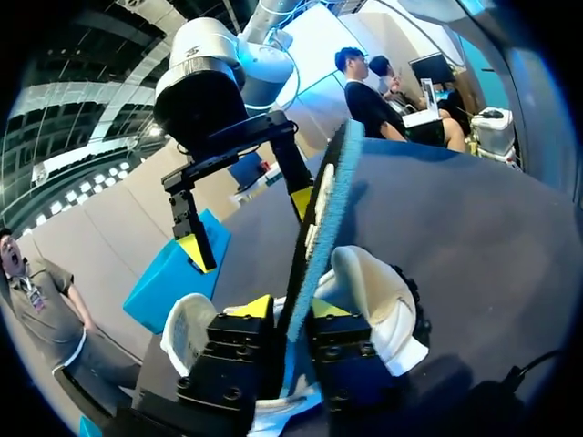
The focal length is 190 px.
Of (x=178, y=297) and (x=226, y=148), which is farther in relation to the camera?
(x=178, y=297)

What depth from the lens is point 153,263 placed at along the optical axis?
600 mm

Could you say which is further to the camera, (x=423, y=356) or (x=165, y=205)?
(x=165, y=205)

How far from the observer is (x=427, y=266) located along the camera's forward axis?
0.571ft

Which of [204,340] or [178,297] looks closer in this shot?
[204,340]

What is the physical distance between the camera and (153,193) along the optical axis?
6.599 feet

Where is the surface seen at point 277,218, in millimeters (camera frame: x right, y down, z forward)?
(-36, -14, 556)

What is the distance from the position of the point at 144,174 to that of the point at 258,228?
7.706ft

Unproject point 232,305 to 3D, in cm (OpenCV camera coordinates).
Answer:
(-11.1, 16.1, 34.0)

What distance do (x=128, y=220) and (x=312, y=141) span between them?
91.27 inches

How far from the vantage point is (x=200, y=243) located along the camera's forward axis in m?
0.15

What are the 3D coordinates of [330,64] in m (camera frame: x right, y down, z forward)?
(0.352, -1.387, 1.231)

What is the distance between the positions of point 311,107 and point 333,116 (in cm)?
25.4

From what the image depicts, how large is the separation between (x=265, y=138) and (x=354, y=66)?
1.37m

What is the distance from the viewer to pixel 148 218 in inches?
76.99

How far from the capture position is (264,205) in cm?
73.8

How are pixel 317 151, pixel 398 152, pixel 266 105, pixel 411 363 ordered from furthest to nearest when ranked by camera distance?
pixel 317 151 > pixel 398 152 > pixel 266 105 > pixel 411 363

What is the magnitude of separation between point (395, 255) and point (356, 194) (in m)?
0.20

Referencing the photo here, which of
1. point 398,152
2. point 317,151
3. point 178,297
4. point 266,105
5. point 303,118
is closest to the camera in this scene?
point 266,105

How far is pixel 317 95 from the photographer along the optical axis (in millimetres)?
1609

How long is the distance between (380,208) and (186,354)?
331 millimetres

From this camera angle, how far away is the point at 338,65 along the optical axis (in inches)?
39.99

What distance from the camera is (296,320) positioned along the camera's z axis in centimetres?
7.0
